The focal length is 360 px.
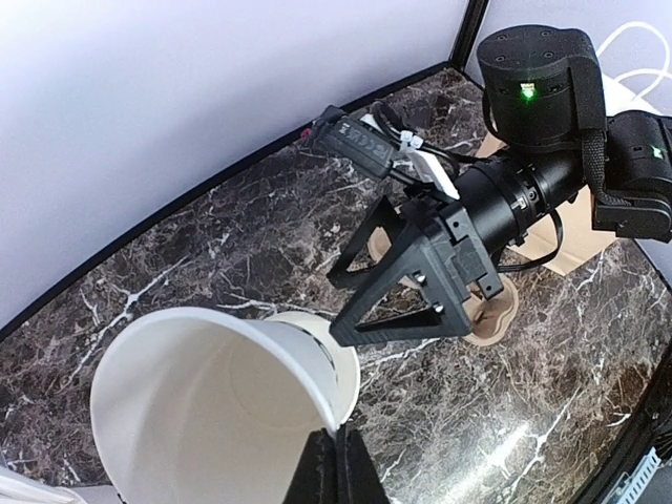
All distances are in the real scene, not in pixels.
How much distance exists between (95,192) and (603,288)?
794mm

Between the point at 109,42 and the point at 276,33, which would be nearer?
the point at 109,42

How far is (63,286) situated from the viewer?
18.88 inches

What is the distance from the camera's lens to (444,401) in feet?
1.356

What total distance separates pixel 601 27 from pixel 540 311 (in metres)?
0.505

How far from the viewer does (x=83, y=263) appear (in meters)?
0.494

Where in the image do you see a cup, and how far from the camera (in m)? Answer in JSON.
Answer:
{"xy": [210, 399], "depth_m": 0.155}

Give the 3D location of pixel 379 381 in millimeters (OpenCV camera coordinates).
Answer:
(65, 159, 425)

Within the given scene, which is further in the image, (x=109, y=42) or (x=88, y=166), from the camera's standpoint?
(x=88, y=166)

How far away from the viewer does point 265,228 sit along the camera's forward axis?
508mm

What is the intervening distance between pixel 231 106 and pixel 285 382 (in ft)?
1.397

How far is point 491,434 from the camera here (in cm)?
39.4

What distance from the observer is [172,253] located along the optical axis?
19.26 inches

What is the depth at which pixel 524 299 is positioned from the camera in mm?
469

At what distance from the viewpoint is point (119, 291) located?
46.3 centimetres

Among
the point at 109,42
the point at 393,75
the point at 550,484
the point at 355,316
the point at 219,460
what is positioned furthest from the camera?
the point at 393,75

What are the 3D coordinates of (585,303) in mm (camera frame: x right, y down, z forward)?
(408, 80, 465)

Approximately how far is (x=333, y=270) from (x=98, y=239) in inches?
16.32
